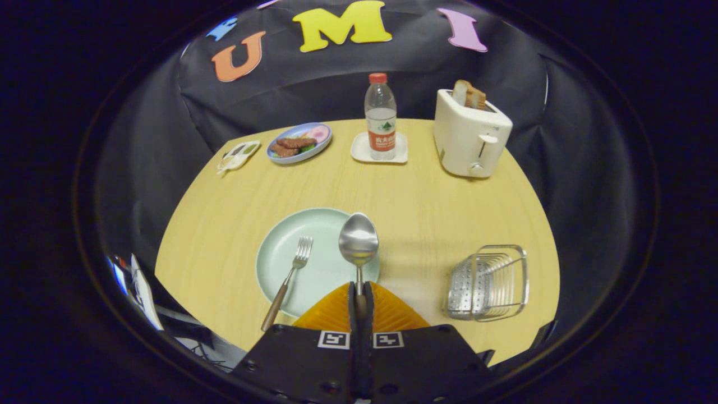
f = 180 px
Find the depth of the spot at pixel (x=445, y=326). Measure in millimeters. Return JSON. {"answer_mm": 61}
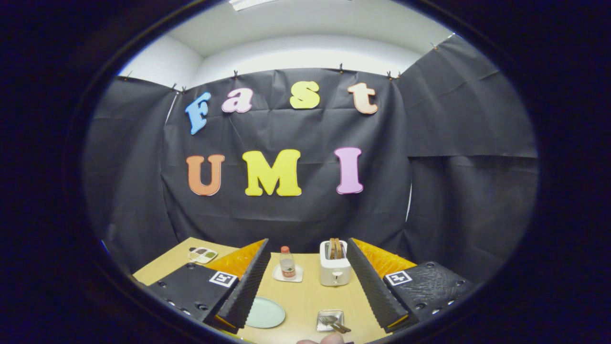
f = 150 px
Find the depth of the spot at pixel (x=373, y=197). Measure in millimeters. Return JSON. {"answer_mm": 899}
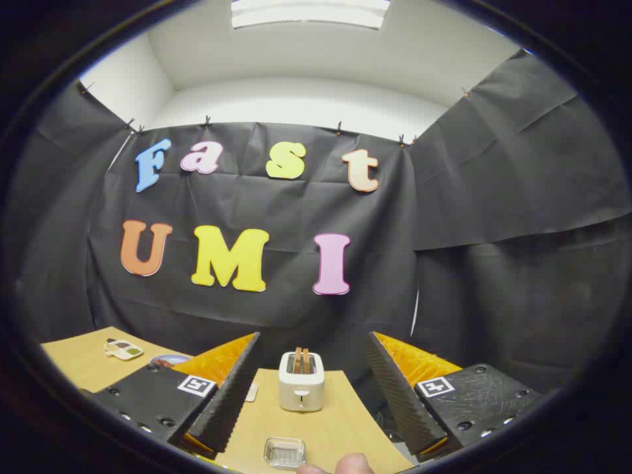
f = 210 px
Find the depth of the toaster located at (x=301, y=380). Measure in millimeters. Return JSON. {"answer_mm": 414}
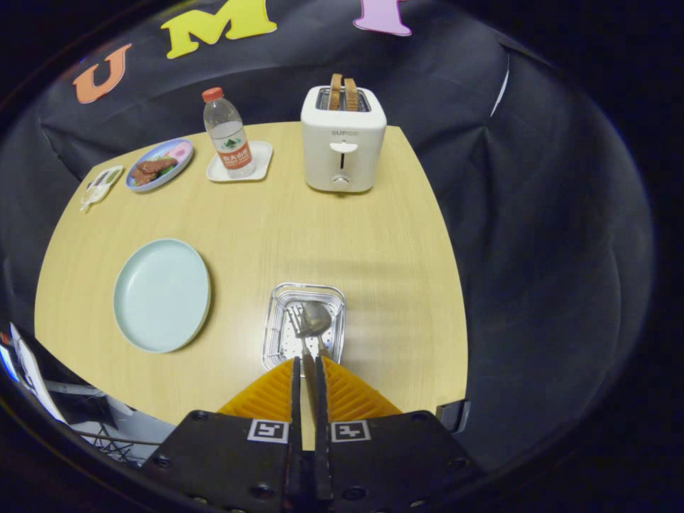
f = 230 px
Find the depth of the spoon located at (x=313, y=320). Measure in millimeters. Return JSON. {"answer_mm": 278}
